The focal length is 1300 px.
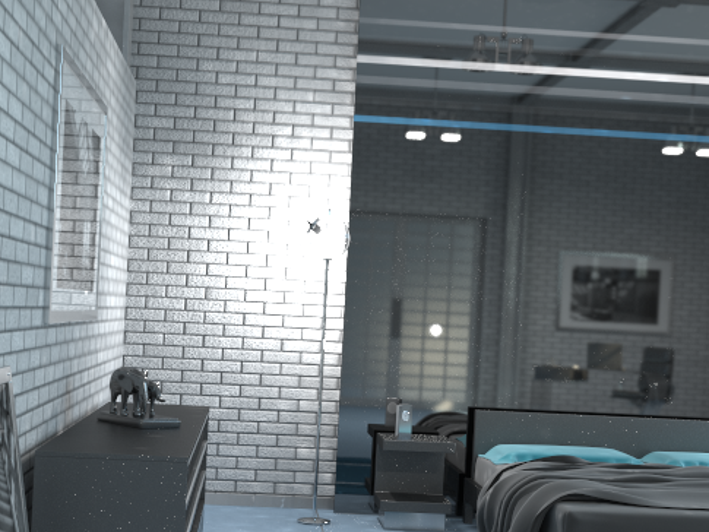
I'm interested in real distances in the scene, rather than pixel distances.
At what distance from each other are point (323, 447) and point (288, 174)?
1.66 meters

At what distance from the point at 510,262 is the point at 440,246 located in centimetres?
43

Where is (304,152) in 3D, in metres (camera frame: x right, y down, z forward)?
(-0.30, -0.68, 7.83)

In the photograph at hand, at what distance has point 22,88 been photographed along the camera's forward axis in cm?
407

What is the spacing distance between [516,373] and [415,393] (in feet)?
2.03

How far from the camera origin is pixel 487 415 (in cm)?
757

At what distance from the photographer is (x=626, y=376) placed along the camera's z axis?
779cm

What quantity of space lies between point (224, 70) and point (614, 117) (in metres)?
2.35

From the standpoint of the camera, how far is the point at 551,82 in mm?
7810

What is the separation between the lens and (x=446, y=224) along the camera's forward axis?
7.73 meters

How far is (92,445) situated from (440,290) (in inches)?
139

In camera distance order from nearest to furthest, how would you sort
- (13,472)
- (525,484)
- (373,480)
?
(13,472)
(525,484)
(373,480)

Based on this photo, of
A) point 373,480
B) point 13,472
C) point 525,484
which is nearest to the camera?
point 13,472

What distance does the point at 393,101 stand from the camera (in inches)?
304

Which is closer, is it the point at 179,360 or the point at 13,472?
the point at 13,472

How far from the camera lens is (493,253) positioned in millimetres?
7749

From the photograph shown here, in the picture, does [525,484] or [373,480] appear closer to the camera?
[525,484]

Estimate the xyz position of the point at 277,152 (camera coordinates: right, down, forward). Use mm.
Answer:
(-466, -678, 7816)

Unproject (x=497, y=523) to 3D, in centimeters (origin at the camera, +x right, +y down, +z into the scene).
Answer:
(68, 122, 611)

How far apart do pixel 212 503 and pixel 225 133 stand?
87.4 inches

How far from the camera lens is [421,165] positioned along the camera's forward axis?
7.73m

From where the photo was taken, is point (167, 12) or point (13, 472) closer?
point (13, 472)

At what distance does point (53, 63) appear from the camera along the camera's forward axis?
4.65m
